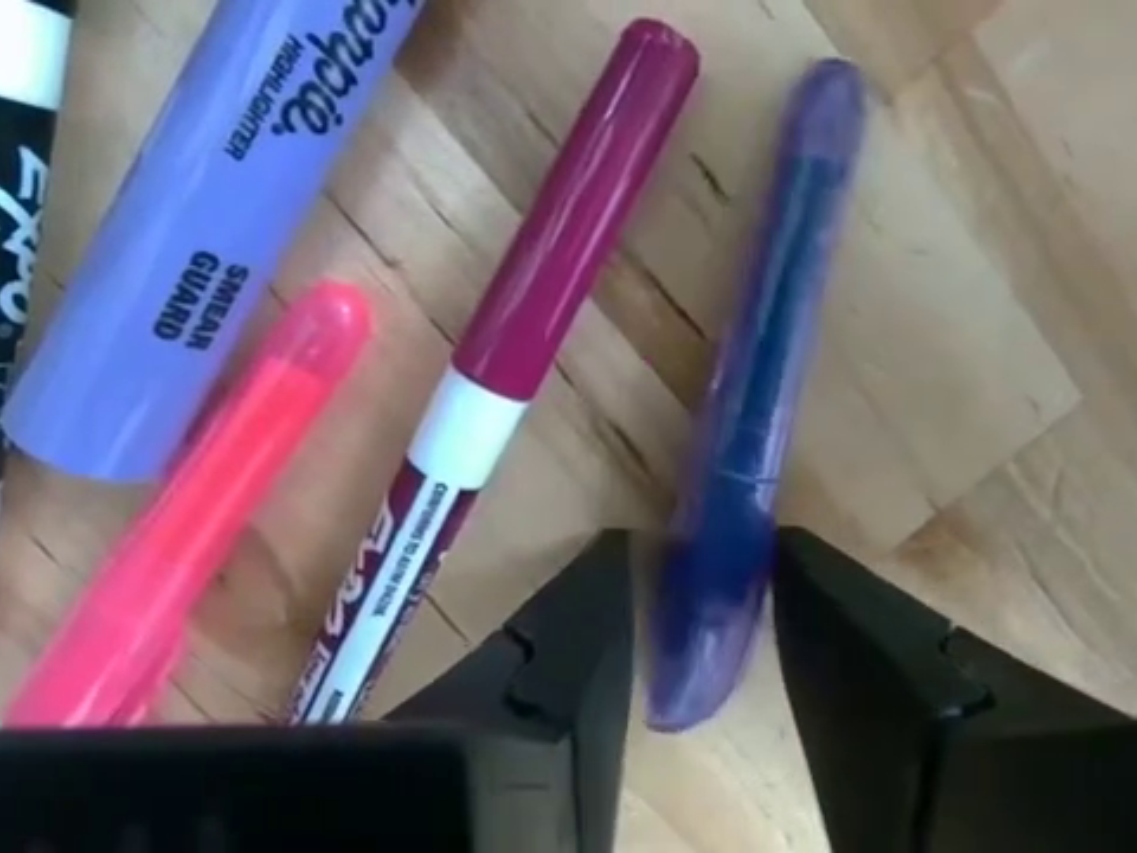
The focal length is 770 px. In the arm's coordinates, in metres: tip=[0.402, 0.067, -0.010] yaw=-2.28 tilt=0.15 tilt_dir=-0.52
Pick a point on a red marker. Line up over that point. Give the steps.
Red marker: at (567, 235)
Going straight down, the gripper lands at: (711, 559)
Gap right in the image ≈ -0.019 m
Gap up in the image ≈ 0.045 m
Image right, in the arm's axes = (cos(yaw), sin(yaw)) = (cos(-2.28), sin(-2.28)) = (-0.651, -0.759)
Image up, in the arm's axes = (-sin(yaw), cos(yaw)) = (0.759, -0.651)
Move = gap right · image right + gap up · image up = -0.019 · (-0.651, -0.759) + 0.045 · (0.759, -0.651) = (0.047, -0.015) m
New position = tip + move = (0.402, 0.067) + (0.047, -0.015) = (0.449, 0.052) m
Length of the move = √(0.047² + (-0.015)²) = 0.049 m
Lined up to begin with (within 0.02 m)? 0.049 ≥ 0.02, so no
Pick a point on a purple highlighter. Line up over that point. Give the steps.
Purple highlighter: at (287, 62)
Going straight down, the gripper lands at: (711, 559)
Gap right in the image ≈ -0.046 m
Gap up in the image ≈ 0.062 m
Image right, in the arm's axes = (cos(yaw), sin(yaw)) = (cos(-2.28), sin(-2.28)) = (-0.651, -0.759)
Image up, in the arm's axes = (-sin(yaw), cos(yaw)) = (0.759, -0.651)
Move = gap right · image right + gap up · image up = -0.046 · (-0.651, -0.759) + 0.062 · (0.759, -0.651) = (0.077, -0.005) m
New position = tip + move = (0.402, 0.067) + (0.077, -0.005) = (0.479, 0.062) m
Length of the move = √(0.077² + (-0.005)²) = 0.077 m
Lined up to begin with (within 0.02 m)? 0.077 ≥ 0.02, so no
